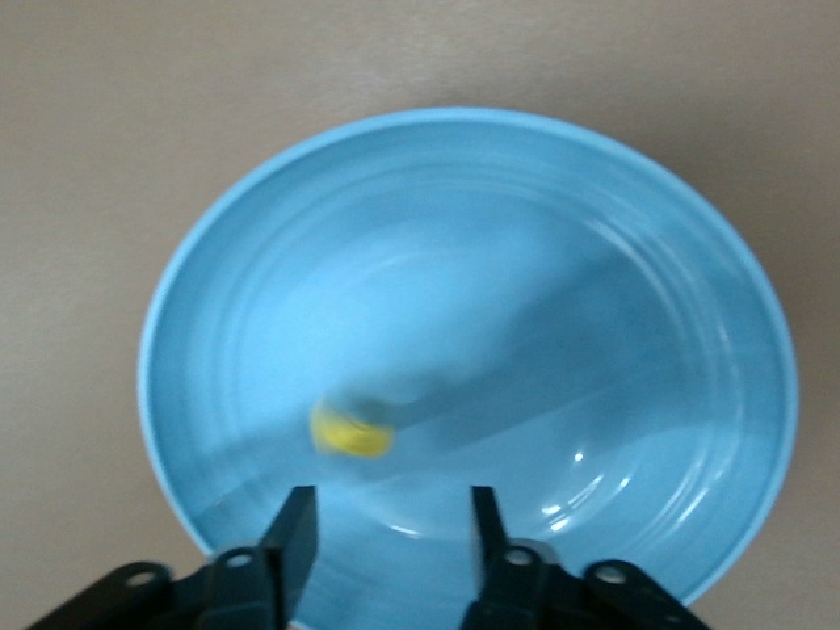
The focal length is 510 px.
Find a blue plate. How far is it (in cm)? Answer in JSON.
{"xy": [567, 337], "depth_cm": 16.3}
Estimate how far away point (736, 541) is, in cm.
15.9
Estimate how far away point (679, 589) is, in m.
0.171
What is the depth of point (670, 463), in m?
0.171
